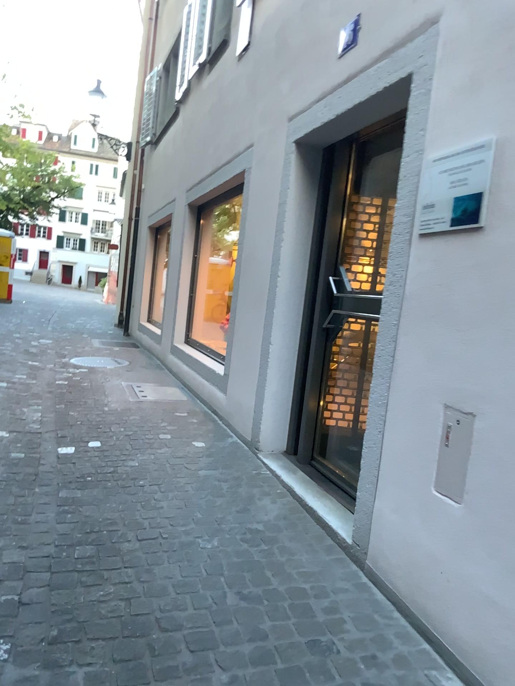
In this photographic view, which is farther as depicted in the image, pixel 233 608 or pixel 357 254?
pixel 357 254

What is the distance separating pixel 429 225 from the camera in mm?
2209

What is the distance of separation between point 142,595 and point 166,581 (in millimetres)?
122

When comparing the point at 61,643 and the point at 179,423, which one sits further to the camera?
the point at 179,423

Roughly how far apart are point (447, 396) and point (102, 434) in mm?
2645

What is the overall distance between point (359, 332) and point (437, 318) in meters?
1.69

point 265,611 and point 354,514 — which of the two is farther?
point 354,514

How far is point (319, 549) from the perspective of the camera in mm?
2562

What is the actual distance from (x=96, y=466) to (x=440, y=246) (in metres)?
2.28

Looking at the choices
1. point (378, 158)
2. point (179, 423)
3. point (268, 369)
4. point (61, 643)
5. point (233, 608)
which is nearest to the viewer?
point (61, 643)

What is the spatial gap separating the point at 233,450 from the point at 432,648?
2.07 metres

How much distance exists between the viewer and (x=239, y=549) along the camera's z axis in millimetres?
2480

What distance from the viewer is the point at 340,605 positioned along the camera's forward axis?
2.13 metres

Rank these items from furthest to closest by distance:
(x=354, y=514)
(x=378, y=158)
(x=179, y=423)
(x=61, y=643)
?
(x=179, y=423) → (x=378, y=158) → (x=354, y=514) → (x=61, y=643)

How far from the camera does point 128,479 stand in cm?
316

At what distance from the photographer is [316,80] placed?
3402 mm

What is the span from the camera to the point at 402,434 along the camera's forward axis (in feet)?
7.41

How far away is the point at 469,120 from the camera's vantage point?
6.63 feet

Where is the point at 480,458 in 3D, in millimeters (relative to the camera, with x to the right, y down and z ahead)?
(713, 392, 1816)

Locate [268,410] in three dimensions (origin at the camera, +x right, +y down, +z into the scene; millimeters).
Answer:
(78, 496, 3789)

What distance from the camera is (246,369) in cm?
418

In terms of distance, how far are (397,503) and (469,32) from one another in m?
1.79

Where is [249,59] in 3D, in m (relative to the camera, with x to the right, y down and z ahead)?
(-0.06, -2.35, 4.84)
